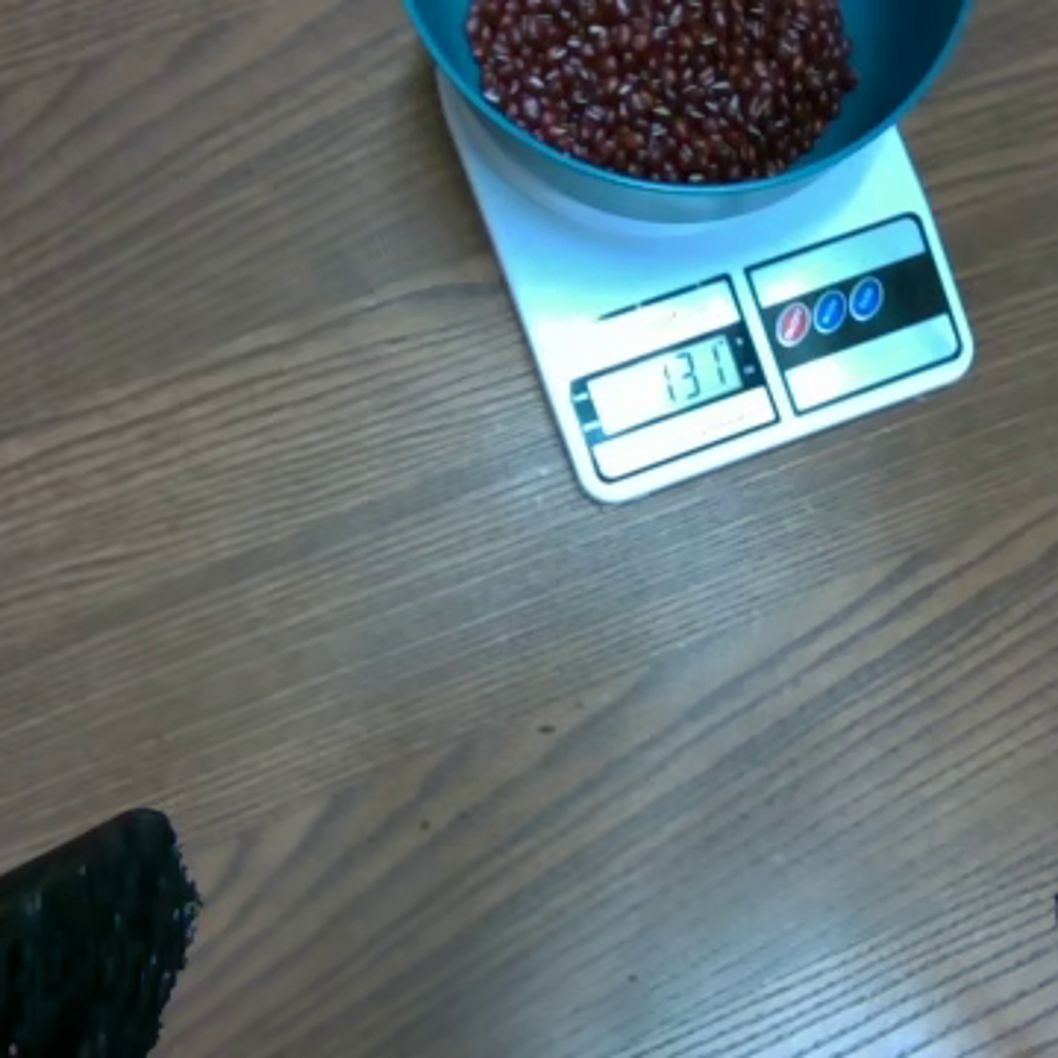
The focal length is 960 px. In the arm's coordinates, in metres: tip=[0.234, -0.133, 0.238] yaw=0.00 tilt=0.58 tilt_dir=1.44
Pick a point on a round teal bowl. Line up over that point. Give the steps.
Round teal bowl: pixel (900, 77)
Spot straight below the gripper: (587, 707)
Offset right in the picture ~ 0.088 m
Offset up in the picture ~ 0.193 m
Picture right, in the arm's axes = (cos(yaw), sin(yaw)) = (cos(0.00), sin(0.00)) = (1.000, 0.000)
Picture up, in the arm's axes = (-sin(yaw), cos(yaw)) = (0.000, 1.000)
Move = offset right * picture right + offset up * picture up = 0.088 * (1.000, 0.000) + 0.193 * (0.000, 1.000) = (0.088, 0.193) m
Goal = tip + move = (0.234, -0.133) + (0.088, 0.193) = (0.322, 0.060) m
Distance to move = sqrt(0.088**2 + 0.193**2) = 0.212 m
Lined up before the move (within 0.02 m)? 0.212 >= 0.02, so no
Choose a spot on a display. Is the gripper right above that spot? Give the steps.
Display: pixel (680, 380)
Spot straight below the gripper: (587, 707)
Offset right in the picture ~ 0.029 m
Offset up in the picture ~ 0.115 m
Picture right, in the arm's axes = (cos(yaw), sin(yaw)) = (cos(0.00), sin(0.00)) = (1.000, 0.000)
Picture up, in the arm's axes = (-sin(yaw), cos(yaw)) = (0.000, 1.000)
Move = offset right * picture right + offset up * picture up = 0.029 * (1.000, 0.000) + 0.115 * (0.000, 1.000) = (0.029, 0.115) m
Goal = tip + move = (0.234, -0.133) + (0.029, 0.115) = (0.263, -0.018) m
Distance to move = sqrt(0.029**2 + 0.115**2) = 0.119 m
Lined up (within 0.02 m)? 0.119 >= 0.02, so no
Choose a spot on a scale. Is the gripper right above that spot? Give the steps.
Scale: pixel (750, 327)
Spot straight below the gripper: (587, 707)
Offset right in the picture ~ 0.054 m
Offset up in the picture ~ 0.135 m
Picture right, in the arm's axes = (cos(yaw), sin(yaw)) = (cos(0.00), sin(0.00)) = (1.000, 0.000)
Picture up, in the arm's axes = (-sin(yaw), cos(yaw)) = (0.000, 1.000)
Move = offset right * picture right + offset up * picture up = 0.054 * (1.000, 0.000) + 0.135 * (0.000, 1.000) = (0.054, 0.135) m
Goal = tip + move = (0.234, -0.133) + (0.054, 0.135) = (0.288, 0.002) m
Distance to move = sqrt(0.054**2 + 0.135**2) = 0.145 m
Lined up (within 0.02 m)? 0.145 >= 0.02, so no
